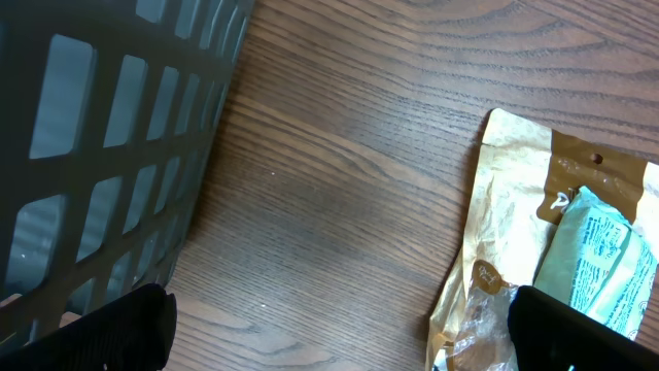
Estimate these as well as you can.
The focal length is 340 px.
Out of the tan snack bag located at 539,163 and the grey basket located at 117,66, the TCP is closer to the grey basket.
